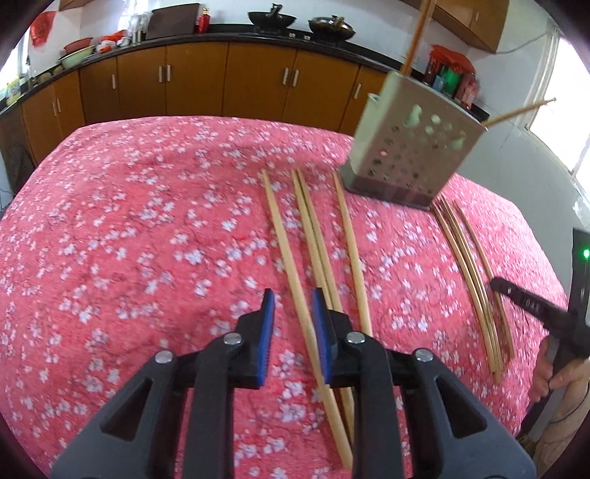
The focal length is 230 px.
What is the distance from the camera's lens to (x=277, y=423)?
9.7cm

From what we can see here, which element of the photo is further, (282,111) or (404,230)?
(282,111)

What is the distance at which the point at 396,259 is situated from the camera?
193 mm

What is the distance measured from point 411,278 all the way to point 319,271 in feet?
0.295

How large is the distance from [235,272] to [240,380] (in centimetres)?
9.7

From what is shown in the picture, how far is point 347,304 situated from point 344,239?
0.061 meters

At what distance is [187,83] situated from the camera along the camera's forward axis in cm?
98.3

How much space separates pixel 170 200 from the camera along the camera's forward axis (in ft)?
0.597

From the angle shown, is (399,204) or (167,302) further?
(399,204)

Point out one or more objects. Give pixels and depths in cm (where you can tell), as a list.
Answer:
- window (568,111)
- grey perforated utensil holder (409,147): 19.6 cm
- pink flowered tablecloth (129,240): 14.7 cm

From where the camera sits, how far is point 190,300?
13.3cm

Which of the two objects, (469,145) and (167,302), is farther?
(469,145)

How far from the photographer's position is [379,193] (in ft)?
0.812

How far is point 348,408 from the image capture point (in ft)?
0.353

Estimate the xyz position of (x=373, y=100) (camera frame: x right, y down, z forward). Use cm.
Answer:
(8.0, -14.0, 18.5)

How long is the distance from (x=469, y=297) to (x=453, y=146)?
0.542 ft

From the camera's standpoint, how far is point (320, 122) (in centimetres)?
129.1

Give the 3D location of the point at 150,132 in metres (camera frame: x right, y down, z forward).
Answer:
(-0.205, -0.156, 0.251)
